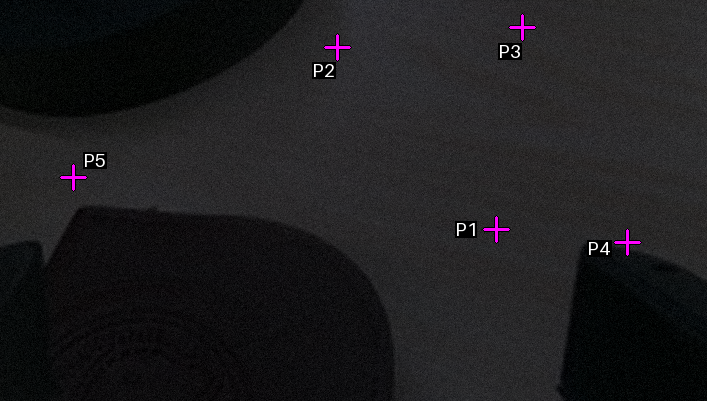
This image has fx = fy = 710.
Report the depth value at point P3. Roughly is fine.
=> 228mm
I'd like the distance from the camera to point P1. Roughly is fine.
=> 183mm
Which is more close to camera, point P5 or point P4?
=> Point P4
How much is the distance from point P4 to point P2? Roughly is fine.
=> 107mm
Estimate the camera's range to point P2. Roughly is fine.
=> 233mm
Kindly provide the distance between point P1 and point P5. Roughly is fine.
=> 126mm
